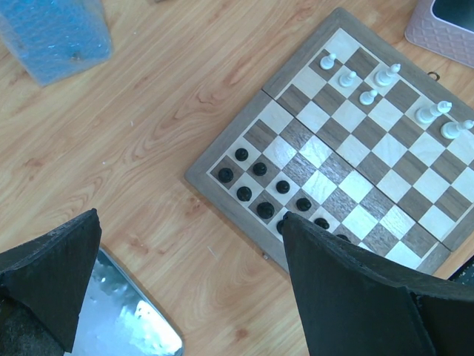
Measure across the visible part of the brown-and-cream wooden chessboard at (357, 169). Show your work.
Real size ≈ 28.6 cm
Edges: (264, 85), (449, 252)
Size in the image = √((449 − 264)² + (252 − 85)²) = 249 px
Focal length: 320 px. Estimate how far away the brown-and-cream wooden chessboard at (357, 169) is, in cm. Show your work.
Depth = focal length × real size ÷ size in the image = 320 × 28.6 ÷ 249 = 36.8 cm
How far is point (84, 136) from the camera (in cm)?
43.3
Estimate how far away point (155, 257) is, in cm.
41.3
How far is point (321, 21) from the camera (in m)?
0.418
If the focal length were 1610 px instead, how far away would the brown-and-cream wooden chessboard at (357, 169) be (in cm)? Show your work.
Depth = focal length × real size ÷ size in the image = 1610 × 28.6 ÷ 249 = 184.9 cm
